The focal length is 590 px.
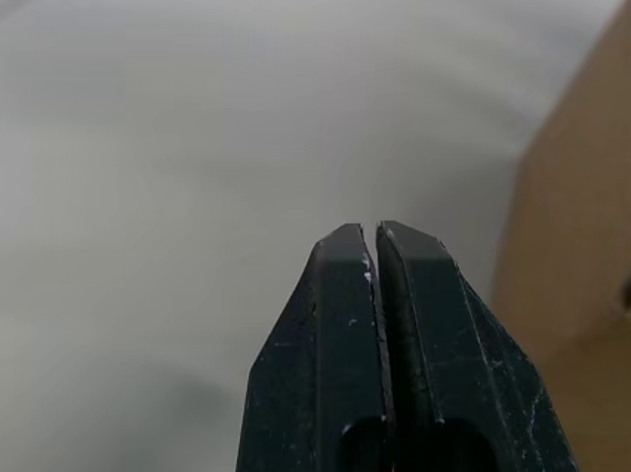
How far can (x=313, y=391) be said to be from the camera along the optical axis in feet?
0.210

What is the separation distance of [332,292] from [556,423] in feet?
0.092

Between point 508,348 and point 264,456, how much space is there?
0.030 meters

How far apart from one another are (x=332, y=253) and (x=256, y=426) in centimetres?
2.6

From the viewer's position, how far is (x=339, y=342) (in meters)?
0.067

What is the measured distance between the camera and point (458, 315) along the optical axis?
0.068 meters

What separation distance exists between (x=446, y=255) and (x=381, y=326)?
0.013 m

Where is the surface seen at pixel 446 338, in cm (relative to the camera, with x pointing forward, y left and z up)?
(6.6, -1.4, -1.1)

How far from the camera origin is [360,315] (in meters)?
0.070

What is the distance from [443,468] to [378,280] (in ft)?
0.093

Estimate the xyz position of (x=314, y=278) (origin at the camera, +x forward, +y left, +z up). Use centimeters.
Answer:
(7.7, 0.0, -0.5)

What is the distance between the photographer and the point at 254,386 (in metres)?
0.066

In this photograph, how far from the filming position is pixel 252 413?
0.063 m

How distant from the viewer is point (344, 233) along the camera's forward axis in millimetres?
90

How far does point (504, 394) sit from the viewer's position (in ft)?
0.206

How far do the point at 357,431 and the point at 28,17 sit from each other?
0.199 m

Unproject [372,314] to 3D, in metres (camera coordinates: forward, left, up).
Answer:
(0.070, -0.007, -0.009)

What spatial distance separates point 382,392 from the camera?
63 mm
